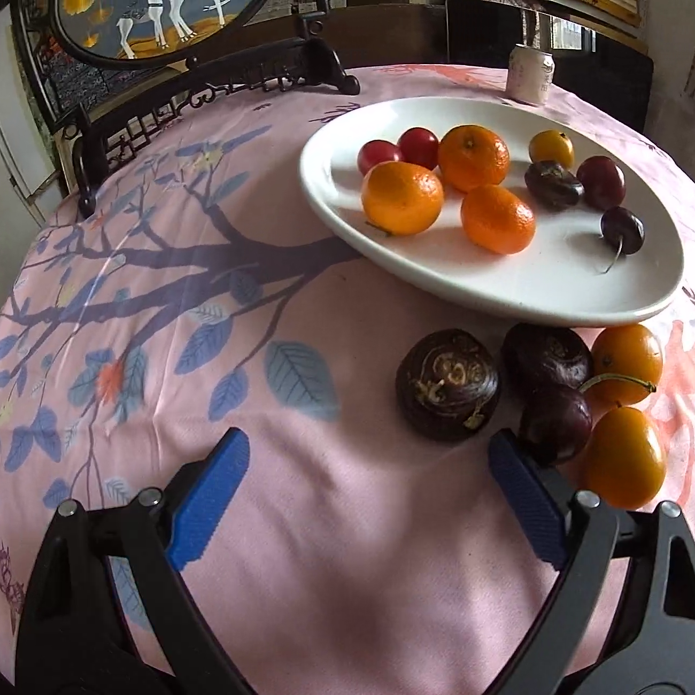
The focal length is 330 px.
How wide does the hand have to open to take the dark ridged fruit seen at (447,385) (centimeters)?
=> I'd estimate 4.0 cm.
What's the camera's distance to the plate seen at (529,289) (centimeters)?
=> Approximately 14.3 cm.
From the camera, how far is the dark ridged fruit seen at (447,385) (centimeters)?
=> Looks like 10.7 cm.
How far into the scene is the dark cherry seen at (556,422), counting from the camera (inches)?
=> That's 3.4 in.
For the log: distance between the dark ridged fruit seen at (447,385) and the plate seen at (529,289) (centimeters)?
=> Around 7.3 cm, point to point.
